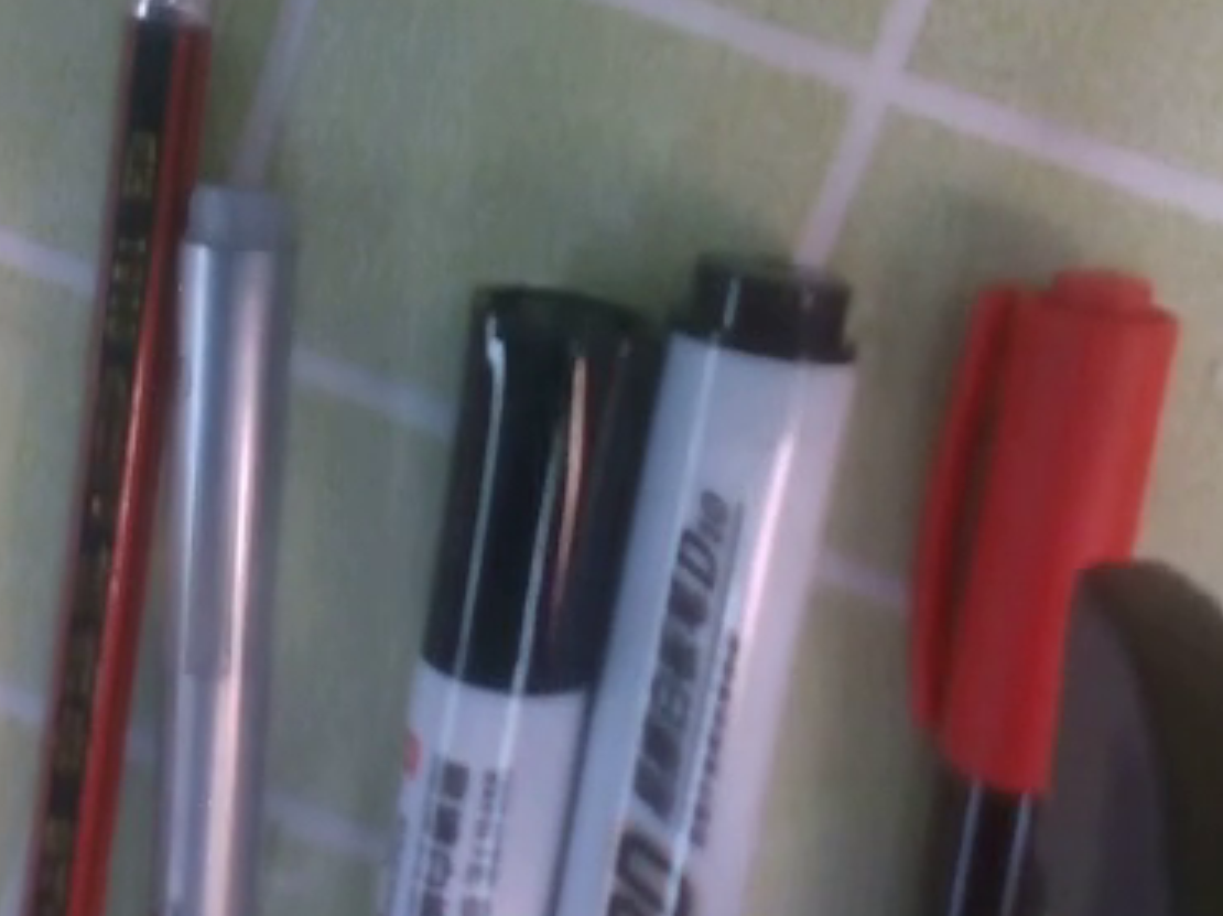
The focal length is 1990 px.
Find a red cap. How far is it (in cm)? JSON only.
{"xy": [1062, 385], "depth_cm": 15.3}
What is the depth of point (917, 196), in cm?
16.2
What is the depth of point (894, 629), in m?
0.169
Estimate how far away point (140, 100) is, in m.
0.166
